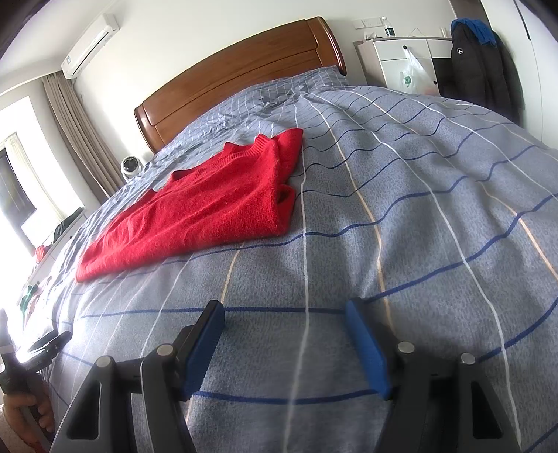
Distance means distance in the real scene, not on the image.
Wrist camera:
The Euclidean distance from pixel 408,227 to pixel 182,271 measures 15.6 cm.
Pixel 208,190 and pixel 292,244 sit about 14.0 cm from each other.
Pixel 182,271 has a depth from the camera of 15.9 cm.
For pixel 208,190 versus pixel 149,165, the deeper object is pixel 149,165.
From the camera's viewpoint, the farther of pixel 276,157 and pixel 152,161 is pixel 152,161.
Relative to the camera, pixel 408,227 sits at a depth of 11.4 cm.
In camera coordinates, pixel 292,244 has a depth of 13.4 cm.
